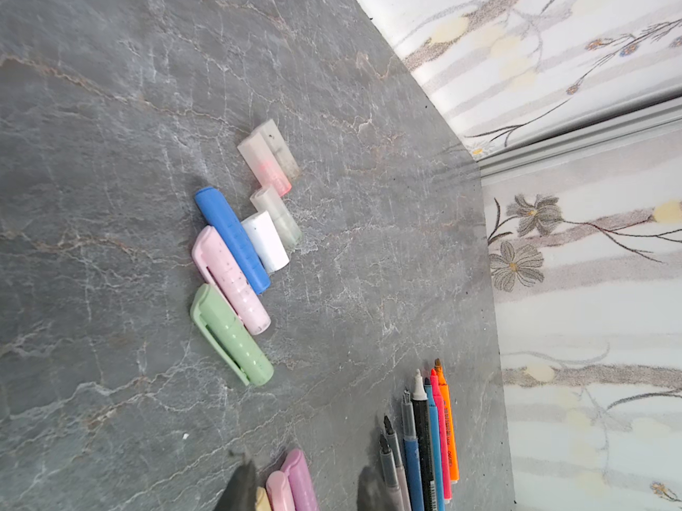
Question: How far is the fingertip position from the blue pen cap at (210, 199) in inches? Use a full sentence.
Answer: The blue pen cap at (210, 199) lies roughly 4.9 in from the fingertips.

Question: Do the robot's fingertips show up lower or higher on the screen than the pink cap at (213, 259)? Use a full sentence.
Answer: The robot's fingertips are lower in the picture.

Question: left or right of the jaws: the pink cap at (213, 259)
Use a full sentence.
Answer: With respect to the fingers, the pink cap at (213, 259) is located on the left.

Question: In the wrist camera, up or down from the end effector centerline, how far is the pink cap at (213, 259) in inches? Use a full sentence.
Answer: In the wrist view, the vertical jog that puts the tool tip in line with the pink cap at (213, 259) is 0.8 in up.

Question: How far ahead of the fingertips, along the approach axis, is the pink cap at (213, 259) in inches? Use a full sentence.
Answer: In the pointing direction, the distance still to close between the jaws and the pink cap at (213, 259) is 3.7 in.

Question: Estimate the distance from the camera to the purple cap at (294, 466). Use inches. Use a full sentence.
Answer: In this image, the depth of the purple cap at (294, 466) is roughly 7.7 in.

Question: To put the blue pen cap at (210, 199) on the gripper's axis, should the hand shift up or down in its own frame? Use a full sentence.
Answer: In the end effector's frame, the vertical direction toward the blue pen cap at (210, 199) is up.

